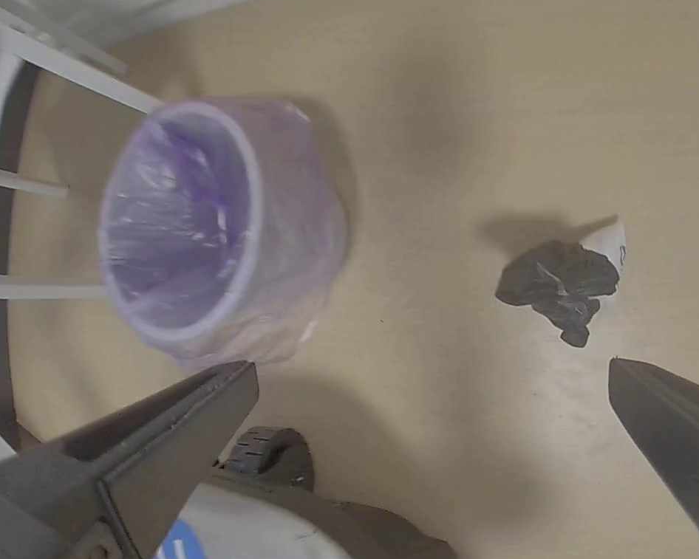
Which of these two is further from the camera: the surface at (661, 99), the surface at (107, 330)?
The surface at (107, 330)
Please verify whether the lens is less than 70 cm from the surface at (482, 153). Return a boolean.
True
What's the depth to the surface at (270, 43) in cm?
Roughly 59.4 cm
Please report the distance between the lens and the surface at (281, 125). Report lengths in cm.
Roughly 37.2 cm
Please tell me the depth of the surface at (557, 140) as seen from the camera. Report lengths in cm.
Roughly 42.3 cm
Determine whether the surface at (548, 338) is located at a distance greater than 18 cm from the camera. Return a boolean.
True
